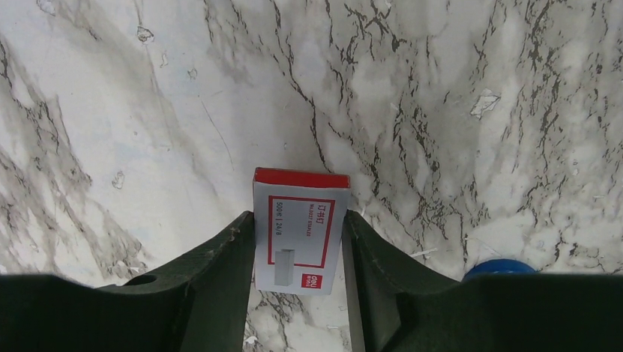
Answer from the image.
Of the surface at <549, 63> and the surface at <429, 203>, the one nearer the lens is the surface at <549, 63>.
In camera coordinates, the surface at <228, 79> has a depth of 14.2 centimetres.
The surface at <315, 42> appears at a camera distance of 13.0 centimetres.
The surface at <296, 182> lies at roughly 12.9 centimetres from the camera.
From the lens, the surface at <199, 128> is about 15.4 centimetres away.
